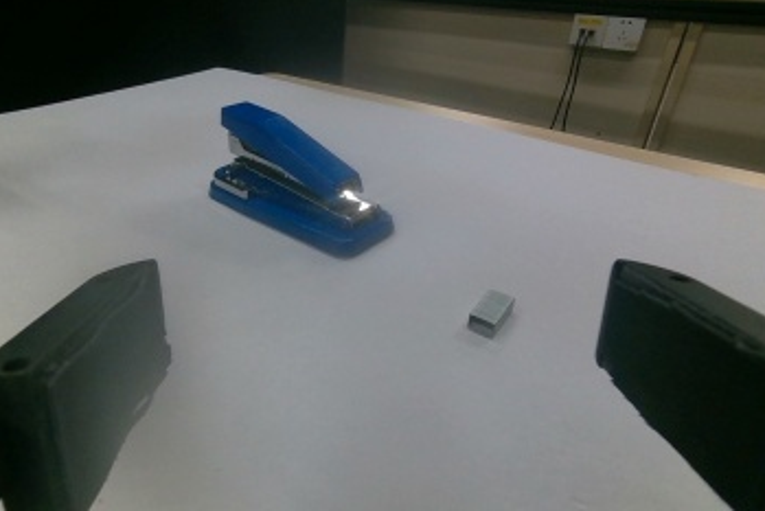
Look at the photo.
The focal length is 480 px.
the blue stapler width estimate: 5.6 cm
